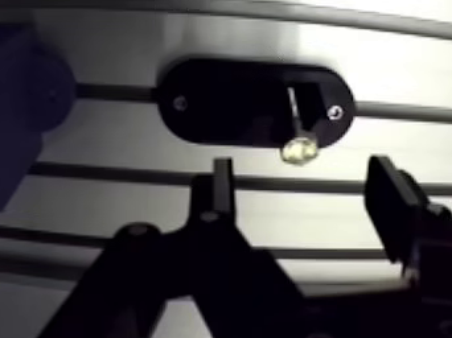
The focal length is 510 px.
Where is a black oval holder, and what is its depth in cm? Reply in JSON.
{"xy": [233, 102], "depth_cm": 25.6}
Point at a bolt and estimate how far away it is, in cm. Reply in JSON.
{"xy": [335, 112], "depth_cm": 26.3}
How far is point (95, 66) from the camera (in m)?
0.263
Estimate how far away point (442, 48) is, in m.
0.259
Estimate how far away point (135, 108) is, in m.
0.273
